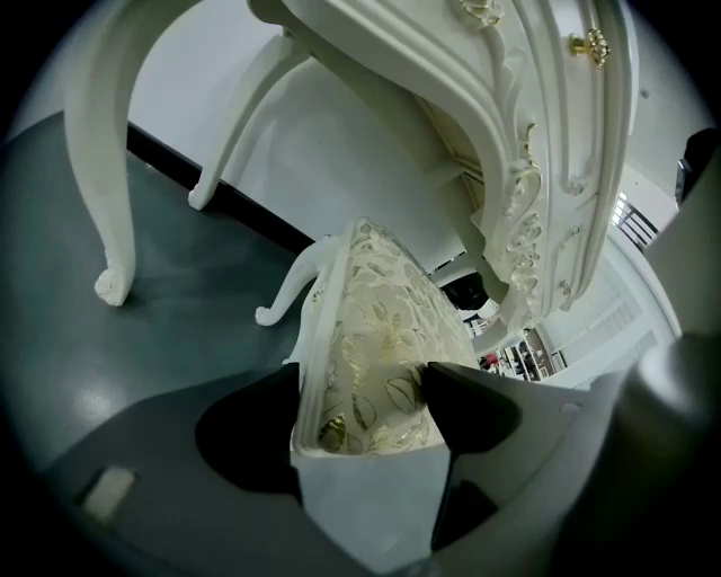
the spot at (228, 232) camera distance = 505mm
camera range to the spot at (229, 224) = 518mm
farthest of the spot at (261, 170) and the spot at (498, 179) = the spot at (261, 170)
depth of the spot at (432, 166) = 362mm
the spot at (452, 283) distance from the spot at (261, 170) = 1167mm
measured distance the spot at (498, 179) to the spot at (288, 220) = 648mm
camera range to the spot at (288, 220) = 599mm
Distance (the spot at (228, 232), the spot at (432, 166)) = 681mm
